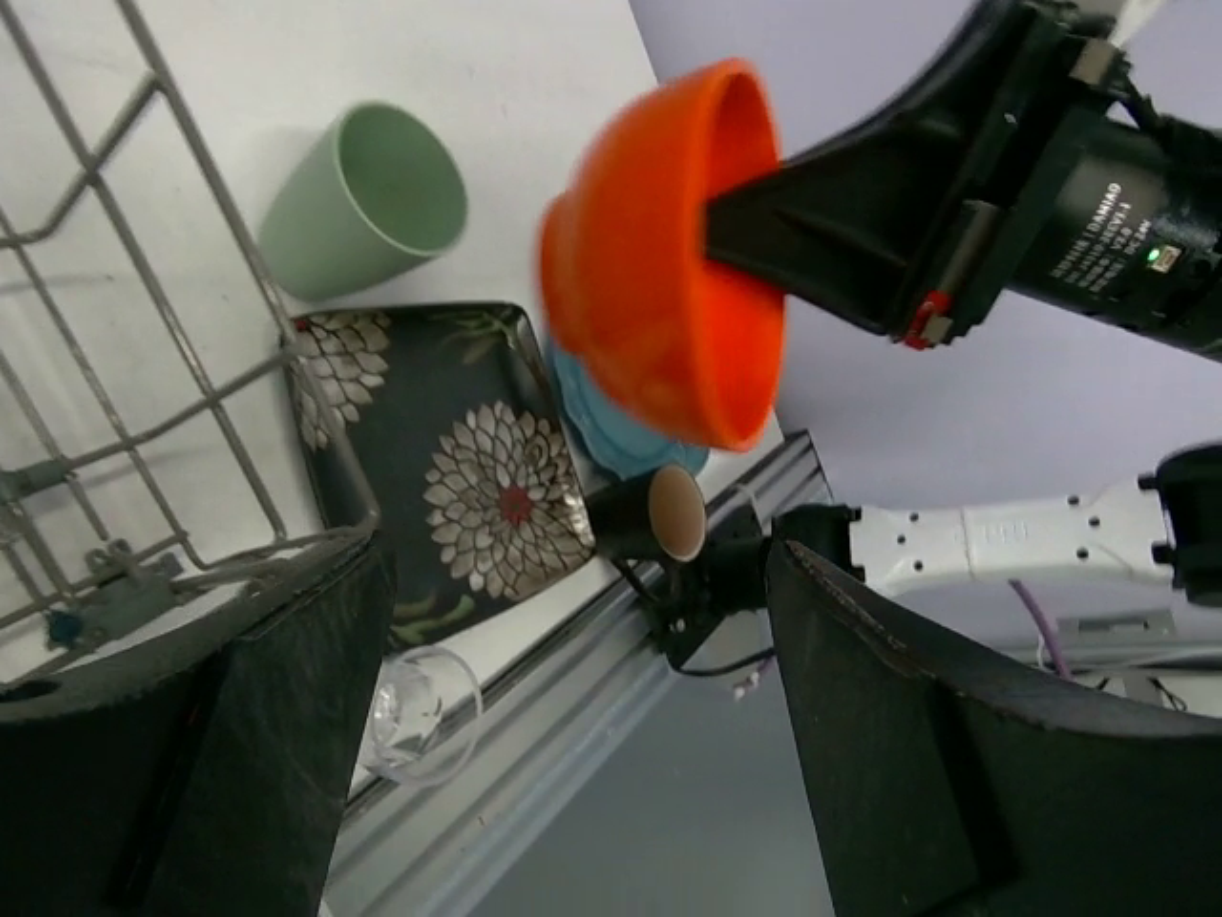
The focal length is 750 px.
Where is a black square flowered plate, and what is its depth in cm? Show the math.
Location: (440, 392)
Edges: (393, 309), (486, 618)
Size in pixels = sqrt((486 - 393)**2 + (618 - 309)**2) = 323 px
Actual size ~ 19.4 cm
Distance = focal length * actual size / size in pixels = 750 * 19.4 / 323 = 45.0 cm
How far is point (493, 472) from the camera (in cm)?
49.7
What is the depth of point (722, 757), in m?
0.632
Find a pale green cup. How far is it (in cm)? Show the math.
Location: (337, 234)
Edges: (324, 134), (388, 277)
Size in pixels = sqrt((388 - 324)**2 + (277 - 134)**2) = 157 px
Actual size ~ 7.1 cm
Distance = focal length * actual size / size in pixels = 750 * 7.1 / 157 = 33.9 cm
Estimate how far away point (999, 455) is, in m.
0.777
